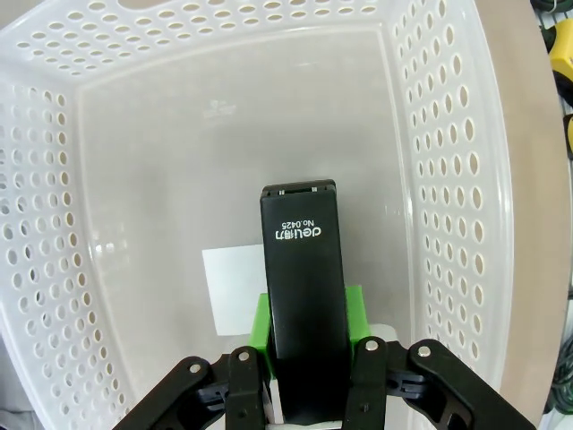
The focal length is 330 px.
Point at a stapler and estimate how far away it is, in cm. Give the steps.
Pixel: (303, 287)
Edges: (269, 306), (346, 299)
Size in the image = √((346 − 269)² + (306 − 299)²) = 77 px
Real size ≈ 2.7 cm
Distance from the camera = focal length × real size / size in the image = 330 × 2.7 / 77 = 11.6 cm
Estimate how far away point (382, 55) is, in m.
0.150
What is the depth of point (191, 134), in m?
0.160
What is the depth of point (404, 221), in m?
0.161
